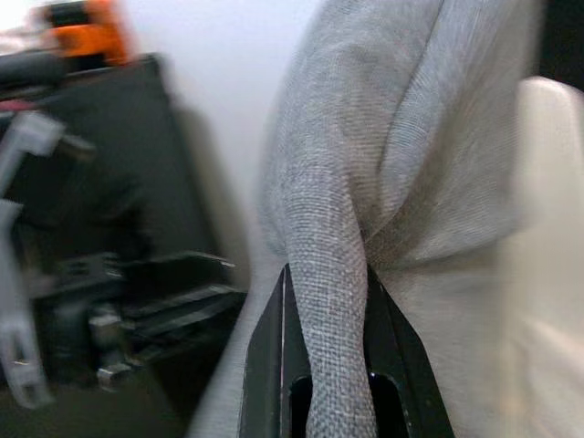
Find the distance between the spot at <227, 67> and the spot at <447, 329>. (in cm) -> 62.9
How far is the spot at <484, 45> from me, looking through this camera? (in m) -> 0.096
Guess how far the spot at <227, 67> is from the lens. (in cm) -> 65.3
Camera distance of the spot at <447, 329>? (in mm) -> 125
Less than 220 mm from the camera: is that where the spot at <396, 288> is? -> yes
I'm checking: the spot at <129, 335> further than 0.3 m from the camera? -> no
